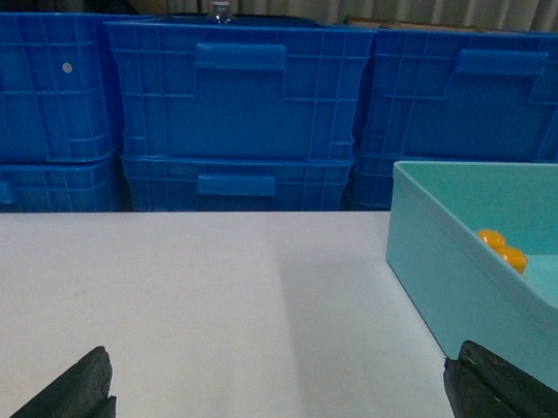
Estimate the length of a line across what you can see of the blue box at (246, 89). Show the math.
Actual size ≈ 28.3 cm
Opposite edges: (121, 87), (357, 92)
Size in pixels = √((357 − 121)² + (92 − 87)²) = 236 px
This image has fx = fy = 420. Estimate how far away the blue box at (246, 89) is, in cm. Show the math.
Depth = focal length × actual size / size in pixels = 420 × 28.3 / 236 = 50.4 cm
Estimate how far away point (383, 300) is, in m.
0.37
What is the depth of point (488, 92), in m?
0.53
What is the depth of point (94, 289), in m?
0.38
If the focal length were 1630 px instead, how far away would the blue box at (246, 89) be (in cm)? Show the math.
Depth = focal length × actual size / size in pixels = 1630 × 28.3 / 236 = 195.5 cm
